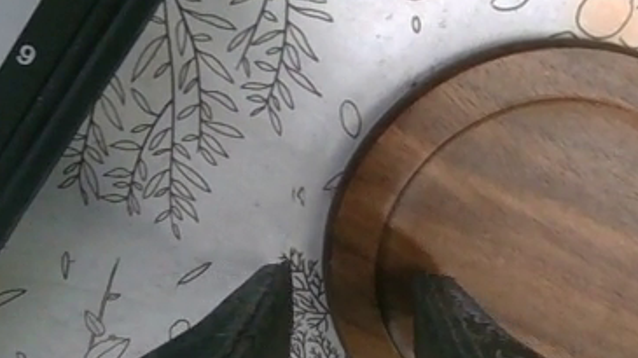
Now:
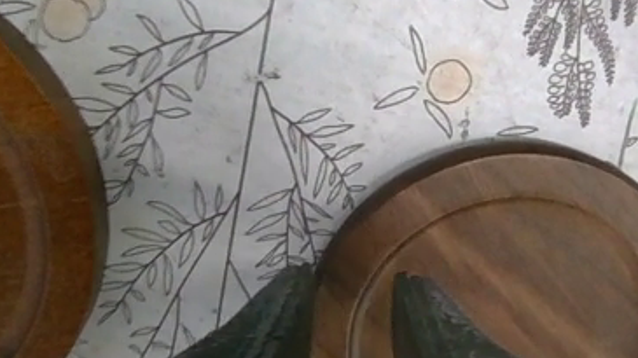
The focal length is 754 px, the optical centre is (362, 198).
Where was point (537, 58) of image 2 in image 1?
out of view
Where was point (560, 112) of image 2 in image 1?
out of view
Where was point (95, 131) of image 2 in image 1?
out of view
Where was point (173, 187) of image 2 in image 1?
out of view
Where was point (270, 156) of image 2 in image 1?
out of view
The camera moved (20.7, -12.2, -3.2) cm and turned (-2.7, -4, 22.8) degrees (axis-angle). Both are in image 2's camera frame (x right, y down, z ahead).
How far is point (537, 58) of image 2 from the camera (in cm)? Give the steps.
In image 1: out of view, so can't triangulate
Depth ≈ 15.5 cm
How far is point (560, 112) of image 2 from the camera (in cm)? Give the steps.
In image 1: out of view, so can't triangulate
Depth ≈ 16.0 cm
